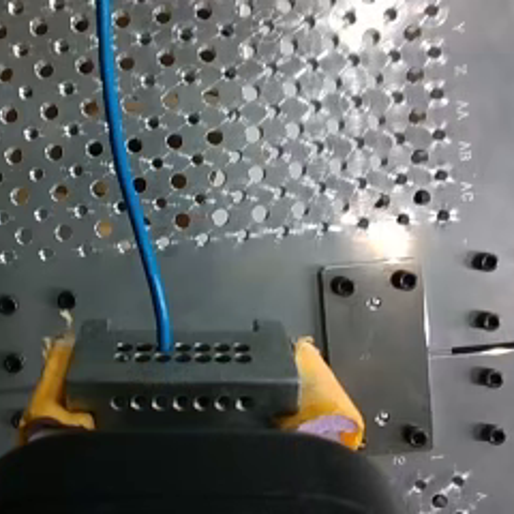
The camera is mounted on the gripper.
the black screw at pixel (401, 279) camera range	32 centimeters
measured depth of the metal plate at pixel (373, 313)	32 centimeters
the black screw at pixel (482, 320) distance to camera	33 centimeters
